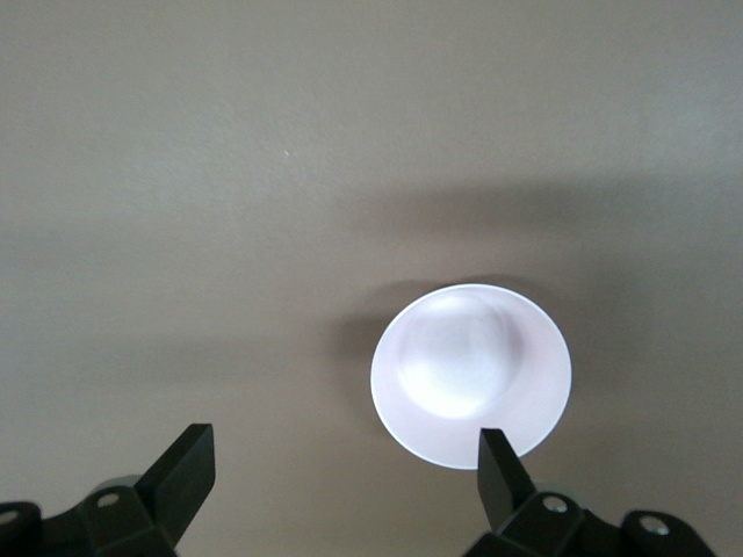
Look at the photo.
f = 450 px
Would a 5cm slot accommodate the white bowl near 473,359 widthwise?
no

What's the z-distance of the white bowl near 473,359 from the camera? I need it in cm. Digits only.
31.2

